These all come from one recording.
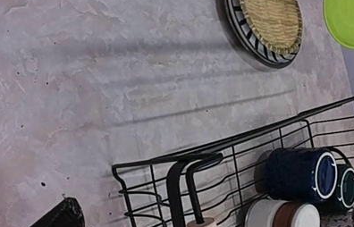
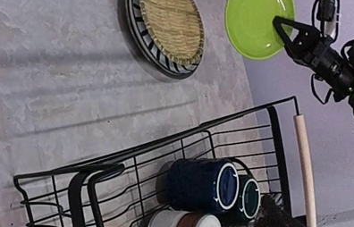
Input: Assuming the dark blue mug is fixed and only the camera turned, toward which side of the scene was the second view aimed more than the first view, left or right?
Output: right
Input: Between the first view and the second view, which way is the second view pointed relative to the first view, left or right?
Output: right
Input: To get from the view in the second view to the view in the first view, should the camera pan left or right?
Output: left
